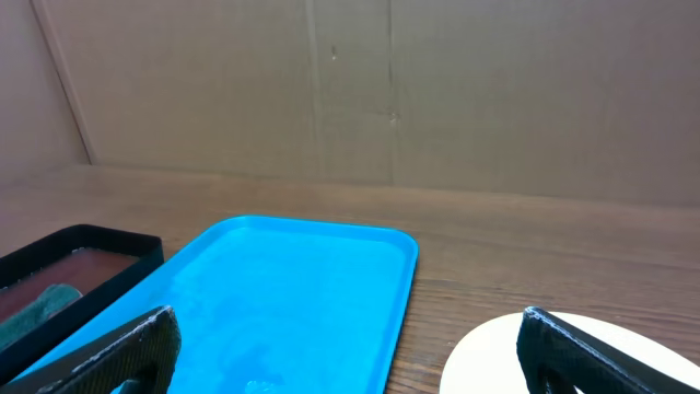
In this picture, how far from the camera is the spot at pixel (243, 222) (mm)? 536 mm
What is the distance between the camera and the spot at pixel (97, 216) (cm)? 62.6 cm
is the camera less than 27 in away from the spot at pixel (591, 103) Yes
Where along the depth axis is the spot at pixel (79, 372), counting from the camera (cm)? 6.2 cm
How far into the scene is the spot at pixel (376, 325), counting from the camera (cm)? 33.5 cm
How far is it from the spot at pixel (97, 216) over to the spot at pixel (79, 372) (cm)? 69.0 cm
